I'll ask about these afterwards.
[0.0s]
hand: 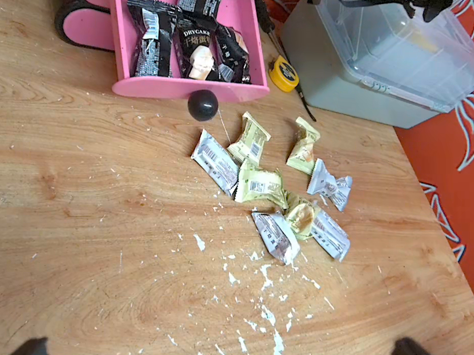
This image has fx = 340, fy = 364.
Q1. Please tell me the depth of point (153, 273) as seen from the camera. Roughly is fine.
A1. 33 centimeters

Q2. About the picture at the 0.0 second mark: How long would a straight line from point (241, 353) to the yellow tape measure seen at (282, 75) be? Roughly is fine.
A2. 44 centimeters

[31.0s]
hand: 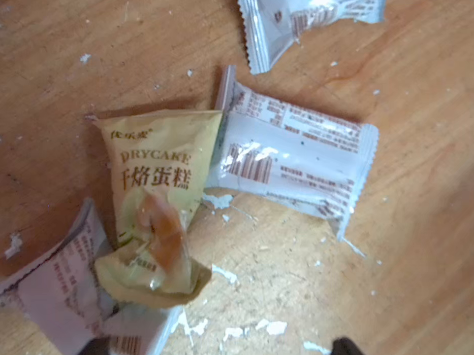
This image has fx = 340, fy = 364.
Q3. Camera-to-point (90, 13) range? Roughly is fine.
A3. 15 centimeters

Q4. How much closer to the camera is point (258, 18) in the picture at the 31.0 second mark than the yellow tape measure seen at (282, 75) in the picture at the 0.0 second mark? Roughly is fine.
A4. 46 centimeters

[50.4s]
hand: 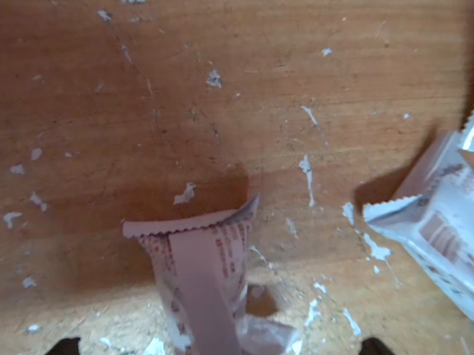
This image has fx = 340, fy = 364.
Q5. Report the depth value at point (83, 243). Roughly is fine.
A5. 13 centimeters

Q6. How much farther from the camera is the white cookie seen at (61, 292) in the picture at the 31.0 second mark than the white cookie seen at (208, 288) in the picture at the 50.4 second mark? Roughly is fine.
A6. 2 centimeters

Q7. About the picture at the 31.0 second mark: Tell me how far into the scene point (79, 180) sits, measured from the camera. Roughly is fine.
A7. 15 centimeters

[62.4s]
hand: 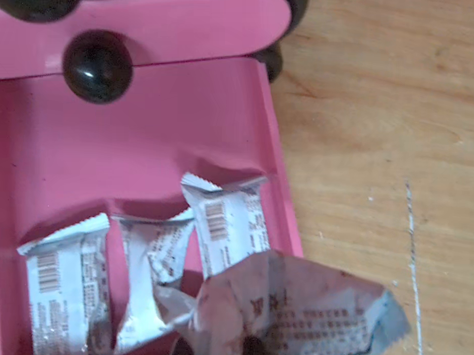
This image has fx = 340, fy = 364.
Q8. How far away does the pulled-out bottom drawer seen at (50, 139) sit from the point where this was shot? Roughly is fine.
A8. 23 centimeters

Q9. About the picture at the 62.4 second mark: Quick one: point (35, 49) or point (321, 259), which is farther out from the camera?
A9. point (321, 259)

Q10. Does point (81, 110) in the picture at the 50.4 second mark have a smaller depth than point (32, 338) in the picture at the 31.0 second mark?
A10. yes

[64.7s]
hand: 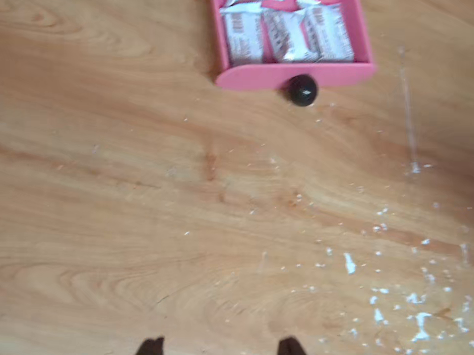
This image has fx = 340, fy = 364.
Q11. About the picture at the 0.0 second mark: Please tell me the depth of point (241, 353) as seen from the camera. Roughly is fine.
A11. 35 centimeters

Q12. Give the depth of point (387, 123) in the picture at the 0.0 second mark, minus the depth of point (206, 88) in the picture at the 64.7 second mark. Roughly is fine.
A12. 49 centimeters

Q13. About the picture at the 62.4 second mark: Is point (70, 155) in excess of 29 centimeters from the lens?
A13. no

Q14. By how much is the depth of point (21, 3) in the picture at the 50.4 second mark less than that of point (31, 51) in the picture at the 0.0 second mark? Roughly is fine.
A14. 24 centimeters

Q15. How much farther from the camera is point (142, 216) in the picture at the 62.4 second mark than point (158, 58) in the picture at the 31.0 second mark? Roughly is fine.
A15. 7 centimeters

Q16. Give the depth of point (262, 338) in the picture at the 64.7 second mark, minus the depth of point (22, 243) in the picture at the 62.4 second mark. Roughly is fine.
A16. 9 centimeters

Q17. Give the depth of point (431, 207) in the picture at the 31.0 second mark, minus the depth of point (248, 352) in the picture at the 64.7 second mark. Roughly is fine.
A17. -10 centimeters

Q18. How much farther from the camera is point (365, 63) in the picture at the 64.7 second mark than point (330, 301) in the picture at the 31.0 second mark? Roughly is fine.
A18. 18 centimeters

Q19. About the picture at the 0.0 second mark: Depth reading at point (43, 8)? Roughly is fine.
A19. 38 centimeters

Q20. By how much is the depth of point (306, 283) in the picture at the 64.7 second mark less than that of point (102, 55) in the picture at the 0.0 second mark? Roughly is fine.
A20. 8 centimeters

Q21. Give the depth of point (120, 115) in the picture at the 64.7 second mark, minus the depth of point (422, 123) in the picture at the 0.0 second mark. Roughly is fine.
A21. -56 centimeters

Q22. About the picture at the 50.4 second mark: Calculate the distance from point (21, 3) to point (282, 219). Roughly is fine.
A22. 13 centimeters

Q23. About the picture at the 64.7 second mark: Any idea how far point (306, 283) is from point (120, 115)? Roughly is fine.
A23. 22 centimeters

